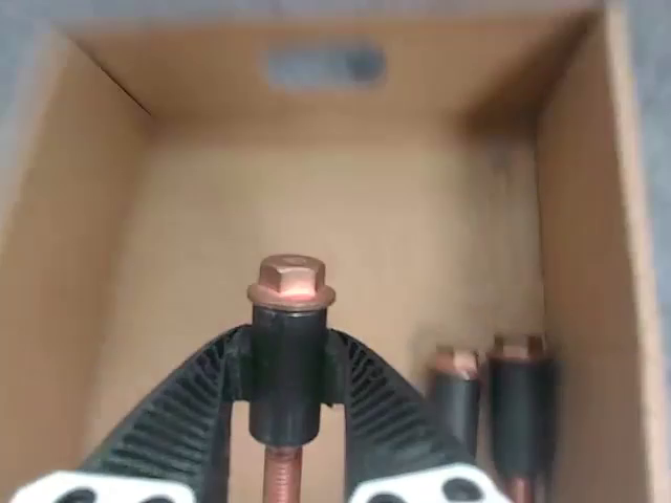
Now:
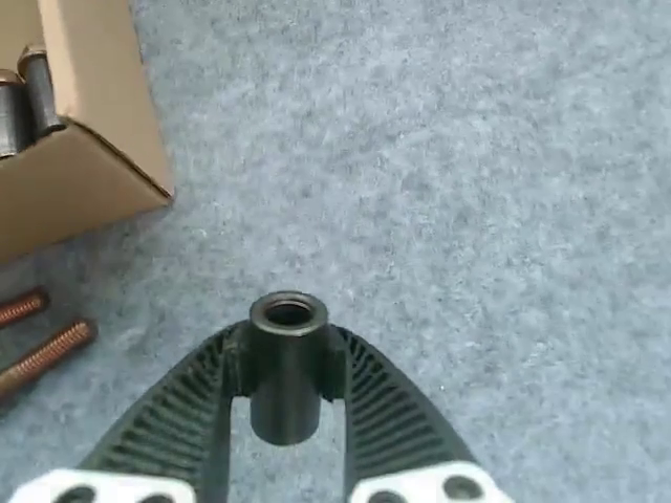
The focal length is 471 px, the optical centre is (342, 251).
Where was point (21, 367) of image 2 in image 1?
out of view
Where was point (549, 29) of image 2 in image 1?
out of view
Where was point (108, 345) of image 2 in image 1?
out of view
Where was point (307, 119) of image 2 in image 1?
out of view
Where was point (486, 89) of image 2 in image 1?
out of view
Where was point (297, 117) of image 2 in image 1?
out of view
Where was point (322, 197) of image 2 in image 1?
out of view
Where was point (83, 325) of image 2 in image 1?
out of view
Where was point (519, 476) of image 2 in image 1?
out of view
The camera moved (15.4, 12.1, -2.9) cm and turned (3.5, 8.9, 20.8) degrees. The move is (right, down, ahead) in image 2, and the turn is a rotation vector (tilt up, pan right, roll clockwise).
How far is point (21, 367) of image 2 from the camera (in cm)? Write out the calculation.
In image 1: out of view, so can't triangulate
Depth ≈ 16.3 cm
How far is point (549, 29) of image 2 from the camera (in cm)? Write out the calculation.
In image 1: out of view, so can't triangulate
Depth ≈ 18.3 cm
